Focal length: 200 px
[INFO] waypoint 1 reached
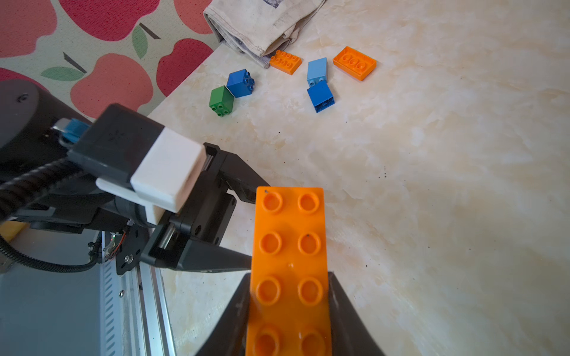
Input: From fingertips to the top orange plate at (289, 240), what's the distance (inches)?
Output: approx. 1.0 in
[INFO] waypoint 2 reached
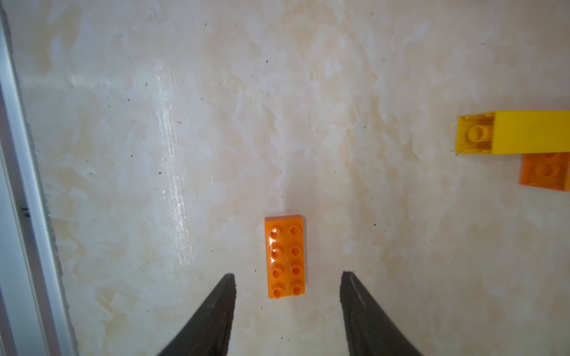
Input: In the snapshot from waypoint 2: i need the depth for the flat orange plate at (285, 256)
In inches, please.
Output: approx. 6.6 in
